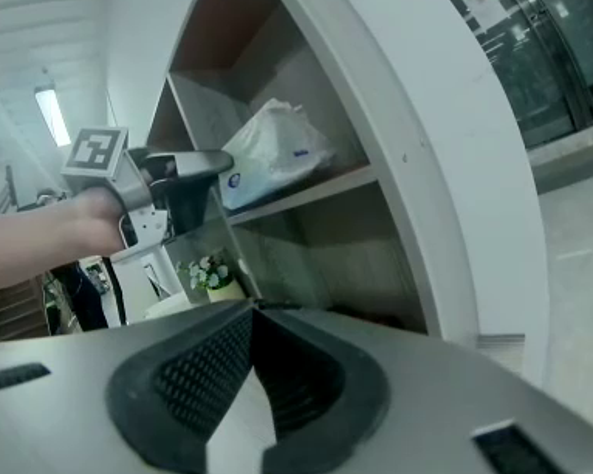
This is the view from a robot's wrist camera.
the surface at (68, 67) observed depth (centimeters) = 108.0
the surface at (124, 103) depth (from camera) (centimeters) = 108.2
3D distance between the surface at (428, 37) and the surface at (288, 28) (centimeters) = 19.7
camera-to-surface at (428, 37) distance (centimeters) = 18.0
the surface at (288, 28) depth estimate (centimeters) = 25.6
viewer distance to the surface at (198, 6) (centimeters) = 18.4
